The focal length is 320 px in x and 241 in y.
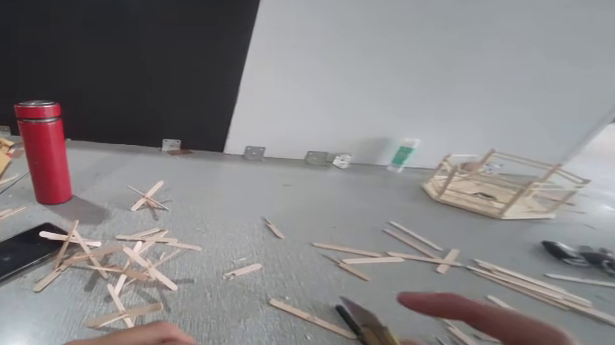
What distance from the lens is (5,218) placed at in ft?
1.21

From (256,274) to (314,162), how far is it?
21.68 inches

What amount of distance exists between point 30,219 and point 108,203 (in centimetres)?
13.9

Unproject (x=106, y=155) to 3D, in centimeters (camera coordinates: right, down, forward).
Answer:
(-46.2, -6.6, 69.8)

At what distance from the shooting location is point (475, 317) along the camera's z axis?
17.2 cm

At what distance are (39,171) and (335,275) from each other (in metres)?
0.48

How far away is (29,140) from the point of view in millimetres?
377

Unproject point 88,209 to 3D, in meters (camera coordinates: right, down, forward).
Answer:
(-0.348, 0.078, 0.463)

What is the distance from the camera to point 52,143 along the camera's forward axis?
1.310 ft

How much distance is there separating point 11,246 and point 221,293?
0.964 feet

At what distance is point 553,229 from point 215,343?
705 millimetres

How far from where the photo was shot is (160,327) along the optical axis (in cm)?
16.0

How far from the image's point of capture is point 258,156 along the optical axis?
0.89 m

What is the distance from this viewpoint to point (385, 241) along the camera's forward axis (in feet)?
2.02

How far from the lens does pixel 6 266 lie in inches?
11.18

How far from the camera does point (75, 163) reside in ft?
2.01

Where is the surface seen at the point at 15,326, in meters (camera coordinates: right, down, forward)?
(-0.272, 0.207, 0.230)
